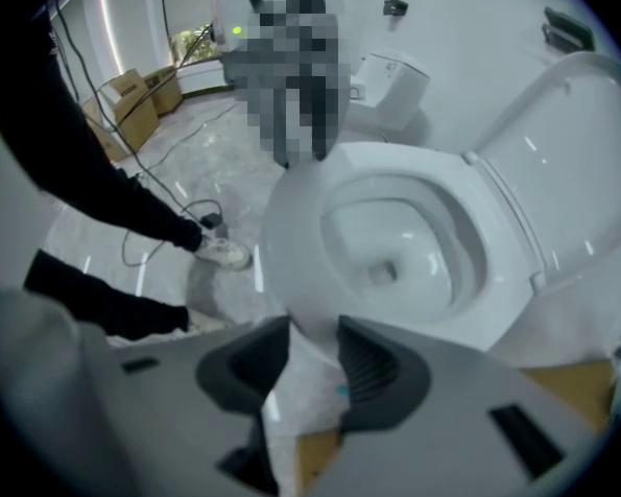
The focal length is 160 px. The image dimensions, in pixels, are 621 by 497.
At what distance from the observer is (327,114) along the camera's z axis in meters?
0.131

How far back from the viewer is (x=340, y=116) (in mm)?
136

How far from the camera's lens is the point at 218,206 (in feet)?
2.219

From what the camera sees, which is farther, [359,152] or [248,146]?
[248,146]

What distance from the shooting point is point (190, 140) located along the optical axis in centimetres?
86.9

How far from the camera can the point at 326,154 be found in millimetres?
168

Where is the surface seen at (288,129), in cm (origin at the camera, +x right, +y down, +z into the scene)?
(-2.2, -11.8, 13.2)

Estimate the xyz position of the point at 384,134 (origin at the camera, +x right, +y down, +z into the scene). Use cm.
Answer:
(38.4, -58.9, 65.1)

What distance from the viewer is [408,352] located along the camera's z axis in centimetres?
5.2

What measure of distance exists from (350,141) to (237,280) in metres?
0.867

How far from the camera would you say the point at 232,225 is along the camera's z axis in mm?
649

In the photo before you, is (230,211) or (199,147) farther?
(199,147)

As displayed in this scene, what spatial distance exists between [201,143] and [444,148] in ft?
4.909

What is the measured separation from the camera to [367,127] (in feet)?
2.055

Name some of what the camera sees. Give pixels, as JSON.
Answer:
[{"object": "open bowl", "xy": [299, 208]}]

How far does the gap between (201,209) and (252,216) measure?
264 mm

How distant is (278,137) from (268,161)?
2.750 feet

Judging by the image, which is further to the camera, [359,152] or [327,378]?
[327,378]
